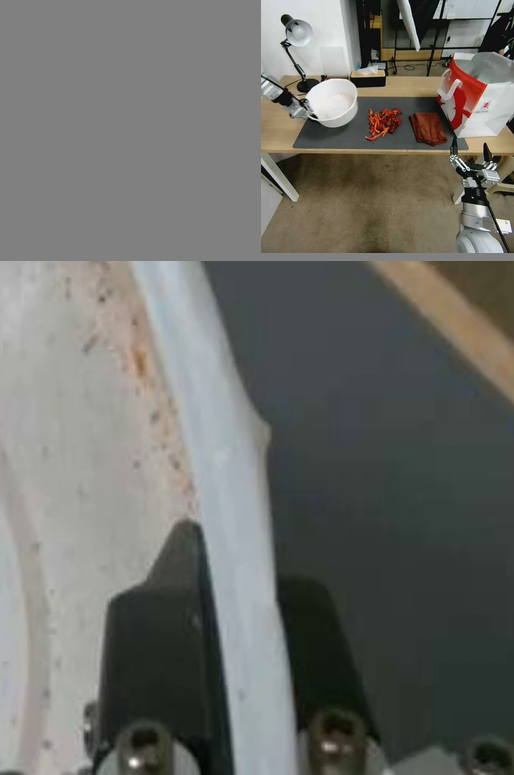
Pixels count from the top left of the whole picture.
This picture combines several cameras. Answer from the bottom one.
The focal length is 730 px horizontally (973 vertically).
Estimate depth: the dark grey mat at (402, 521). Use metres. ~0.260m
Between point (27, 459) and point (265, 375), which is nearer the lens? point (27, 459)
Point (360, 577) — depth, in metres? ~0.265m
